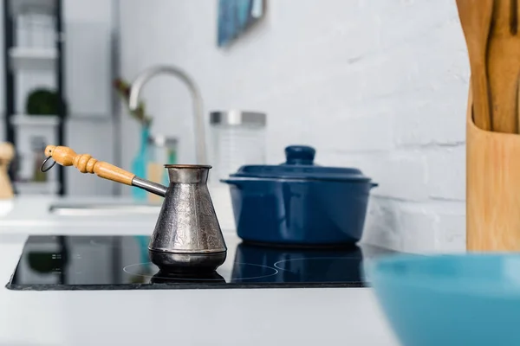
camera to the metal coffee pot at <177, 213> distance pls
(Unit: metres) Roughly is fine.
1.2m
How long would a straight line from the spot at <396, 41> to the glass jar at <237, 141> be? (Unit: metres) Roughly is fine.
0.4m
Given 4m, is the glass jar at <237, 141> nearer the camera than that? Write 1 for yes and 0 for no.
1
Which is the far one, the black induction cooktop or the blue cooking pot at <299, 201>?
The blue cooking pot
